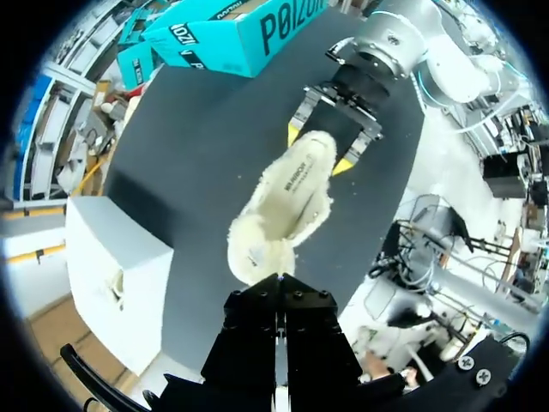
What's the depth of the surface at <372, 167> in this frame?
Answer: Somewhere near 29.8 cm.
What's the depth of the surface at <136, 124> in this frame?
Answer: Somewhere near 31.0 cm.
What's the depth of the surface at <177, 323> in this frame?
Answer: Somewhere near 32.6 cm.
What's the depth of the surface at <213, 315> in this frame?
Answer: Somewhere near 32.2 cm.
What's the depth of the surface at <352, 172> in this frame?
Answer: Somewhere near 30.0 cm.
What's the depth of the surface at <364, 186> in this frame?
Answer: Somewhere near 30.0 cm.
